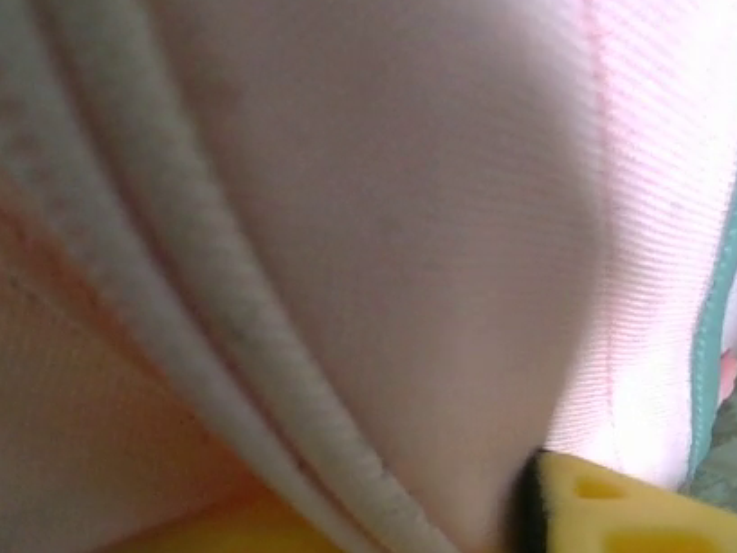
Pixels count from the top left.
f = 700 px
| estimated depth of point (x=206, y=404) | 64 millimeters |
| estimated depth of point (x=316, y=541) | 71 millimeters |
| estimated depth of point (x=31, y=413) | 65 millimeters |
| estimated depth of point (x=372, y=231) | 67 millimeters |
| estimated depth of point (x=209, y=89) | 55 millimeters |
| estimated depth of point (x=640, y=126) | 89 millimeters |
